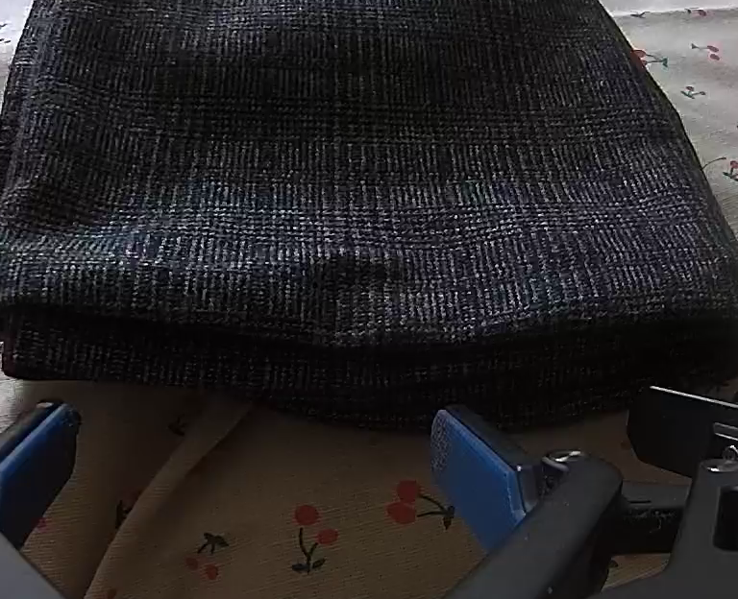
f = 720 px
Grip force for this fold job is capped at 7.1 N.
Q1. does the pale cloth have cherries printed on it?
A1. Yes, red cherries

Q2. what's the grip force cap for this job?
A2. The grip force cap is 7.1 N.

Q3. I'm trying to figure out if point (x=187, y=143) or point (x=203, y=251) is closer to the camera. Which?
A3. point (x=203, y=251)

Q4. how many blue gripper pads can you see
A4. Two blue pads are visible.

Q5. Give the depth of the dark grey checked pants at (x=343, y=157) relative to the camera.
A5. 20.9 cm

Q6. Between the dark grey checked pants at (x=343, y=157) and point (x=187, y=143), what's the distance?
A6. 4.6 cm

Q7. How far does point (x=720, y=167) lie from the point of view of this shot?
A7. 24.6 cm

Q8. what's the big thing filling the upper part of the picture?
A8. It's a folded dark grey checked fabric item, possibly pants.

